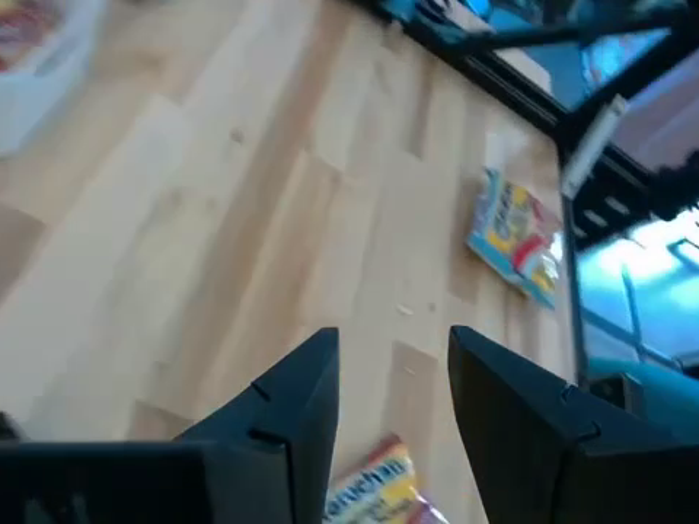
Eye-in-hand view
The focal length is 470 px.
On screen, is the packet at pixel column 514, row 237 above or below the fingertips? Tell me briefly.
In the frame, the packet at pixel column 514, row 237 is above the fingertips.

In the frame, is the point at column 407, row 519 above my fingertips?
No.

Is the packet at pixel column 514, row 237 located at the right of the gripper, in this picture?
Yes

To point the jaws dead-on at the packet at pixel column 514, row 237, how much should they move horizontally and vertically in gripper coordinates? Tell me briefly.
You'd move 16.3 cm to the right and 8.6 cm down.

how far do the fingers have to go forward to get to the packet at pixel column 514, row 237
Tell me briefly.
Roughly 38.4 cm ahead of the tips.

